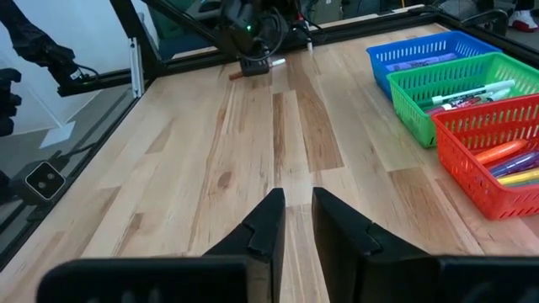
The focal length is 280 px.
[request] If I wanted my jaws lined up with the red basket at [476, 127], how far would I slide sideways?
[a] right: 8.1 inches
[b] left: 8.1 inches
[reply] a
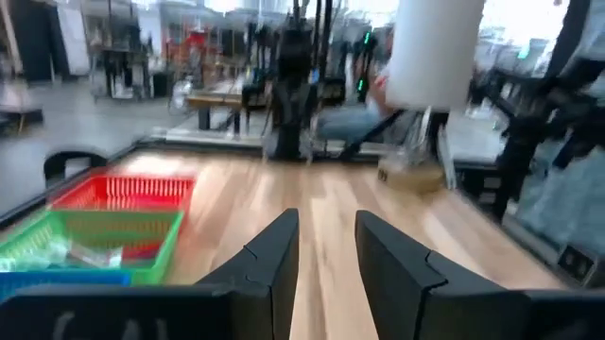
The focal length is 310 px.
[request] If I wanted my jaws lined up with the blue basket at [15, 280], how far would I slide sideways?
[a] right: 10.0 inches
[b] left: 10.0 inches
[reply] b
